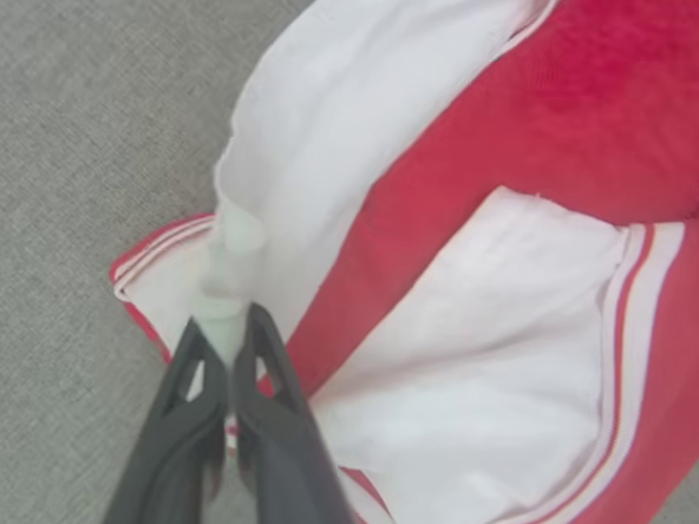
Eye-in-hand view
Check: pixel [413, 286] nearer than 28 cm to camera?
Yes

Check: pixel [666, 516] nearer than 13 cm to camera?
No

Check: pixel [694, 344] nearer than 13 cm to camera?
No

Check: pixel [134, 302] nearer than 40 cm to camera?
Yes

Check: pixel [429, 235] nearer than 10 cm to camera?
No

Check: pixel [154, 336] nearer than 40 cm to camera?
Yes

